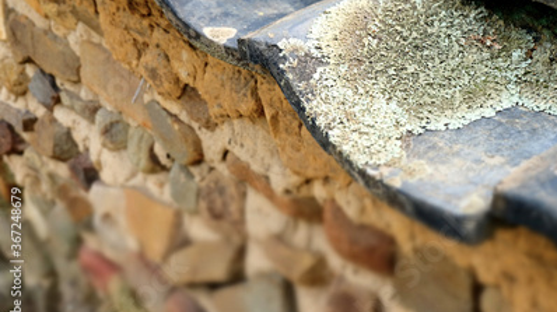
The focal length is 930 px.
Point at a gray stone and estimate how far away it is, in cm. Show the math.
Location: (42, 48)
Edge pixels: (7, 21), (79, 74)
Size in the image = sqrt((79 - 7)^2 + (74 - 21)^2) = 89 px
Actual size ≈ 12.0 cm
Distance from the camera = focal length * actual size / size in the image = 930 * 12.0 / 89 = 125.4 cm
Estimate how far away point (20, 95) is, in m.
1.361
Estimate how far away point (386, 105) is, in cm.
78.9
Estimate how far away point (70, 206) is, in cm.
137.6
